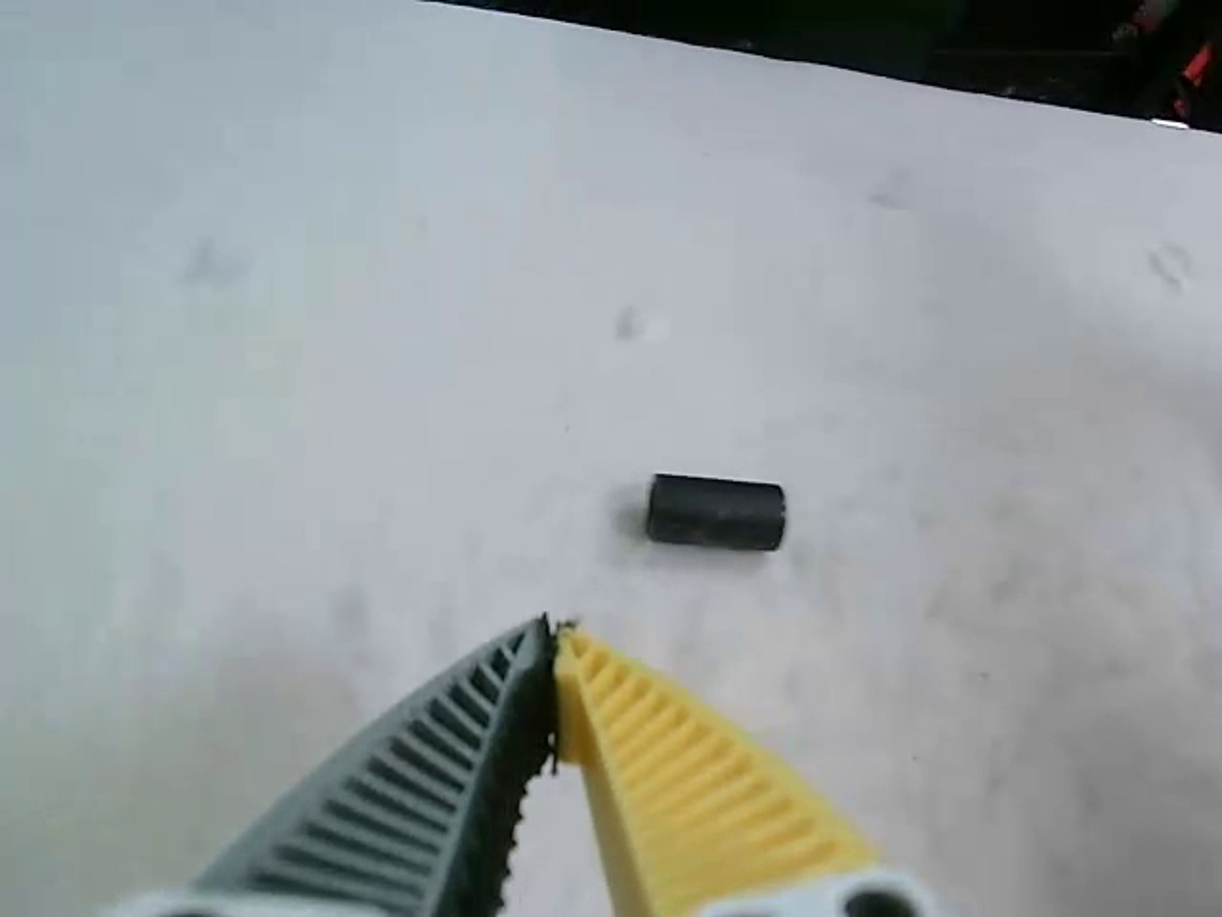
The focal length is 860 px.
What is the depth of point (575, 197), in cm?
33.9
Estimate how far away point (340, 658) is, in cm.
21.1
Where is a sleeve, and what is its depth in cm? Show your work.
Location: (716, 512)
Edge pixels: (647, 507), (786, 519)
Apparent size = sqrt((786 - 647)**2 + (519 - 507)**2) = 140 px
Physical size ~ 3.7 cm
Distance = focal length * physical size / apparent size = 860 * 3.7 / 140 = 22.7 cm
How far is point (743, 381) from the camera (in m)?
0.282
